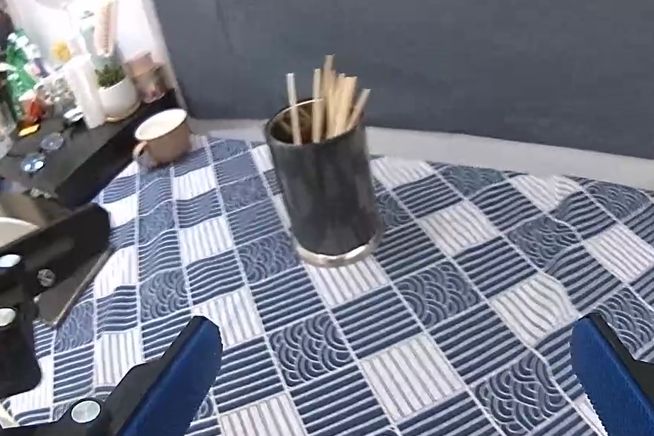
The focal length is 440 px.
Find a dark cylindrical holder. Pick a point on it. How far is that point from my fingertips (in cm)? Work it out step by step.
Where the fingertips would meet: pixel (394, 317), depth ~ 12.9 cm
Dark cylindrical holder: pixel (326, 178), depth ~ 43.4 cm
Forward = object depth - fingertip depth = 43.4 - 12.9 = 30.5 cm
Right of the fingertips ~ -6.5 cm
Down from the fingertips ~ -5.5 cm
Straight-line distance = sqrt(forward**2 + right**2 + down**2) = sqrt(30.5**2 + (-6.5)**2 + (-5.5)**2) = 31.7 cm
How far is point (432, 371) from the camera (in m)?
0.38
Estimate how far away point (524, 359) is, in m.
0.38
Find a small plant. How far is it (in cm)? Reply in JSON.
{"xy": [110, 76], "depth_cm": 72.1}
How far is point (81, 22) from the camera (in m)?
0.74
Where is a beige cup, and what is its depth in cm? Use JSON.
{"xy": [161, 137], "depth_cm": 68.0}
